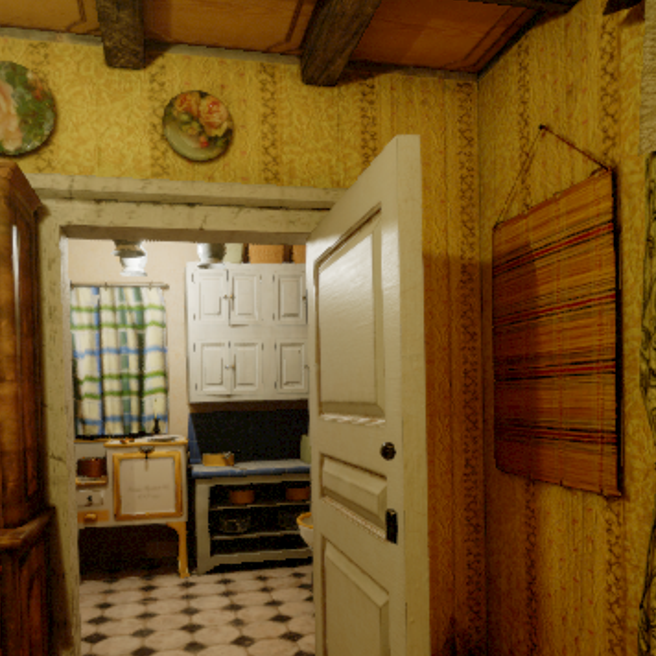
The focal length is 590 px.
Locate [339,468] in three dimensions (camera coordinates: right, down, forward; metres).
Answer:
(0.04, 0.58, 2.31)

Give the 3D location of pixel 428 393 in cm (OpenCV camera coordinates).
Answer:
(47, 33, 285)

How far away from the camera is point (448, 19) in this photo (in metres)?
2.68

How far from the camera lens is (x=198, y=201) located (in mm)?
2617

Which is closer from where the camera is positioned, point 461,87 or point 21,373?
point 21,373

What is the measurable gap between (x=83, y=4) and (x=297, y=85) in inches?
36.4

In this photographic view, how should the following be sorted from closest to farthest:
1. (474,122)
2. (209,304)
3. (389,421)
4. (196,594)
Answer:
(389,421) < (474,122) < (196,594) < (209,304)

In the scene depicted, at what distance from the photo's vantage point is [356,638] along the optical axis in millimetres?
2040

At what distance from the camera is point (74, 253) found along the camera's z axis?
16.3ft

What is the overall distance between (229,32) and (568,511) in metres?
2.41

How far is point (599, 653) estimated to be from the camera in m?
2.08

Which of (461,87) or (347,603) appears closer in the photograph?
(347,603)

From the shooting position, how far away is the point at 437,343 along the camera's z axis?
9.50 ft

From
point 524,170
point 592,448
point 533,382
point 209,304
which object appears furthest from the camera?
point 209,304

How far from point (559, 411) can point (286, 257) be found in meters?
3.52

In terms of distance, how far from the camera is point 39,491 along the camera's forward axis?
2.21 m

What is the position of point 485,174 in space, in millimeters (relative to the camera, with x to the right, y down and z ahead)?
(738, -703, 3002)

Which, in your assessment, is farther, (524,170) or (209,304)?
(209,304)

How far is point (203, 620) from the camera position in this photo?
3.42 m

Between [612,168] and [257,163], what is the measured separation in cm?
143

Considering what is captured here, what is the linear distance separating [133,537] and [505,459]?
3490 millimetres

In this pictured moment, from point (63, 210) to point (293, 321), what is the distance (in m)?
2.62

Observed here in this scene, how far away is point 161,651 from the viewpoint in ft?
9.73
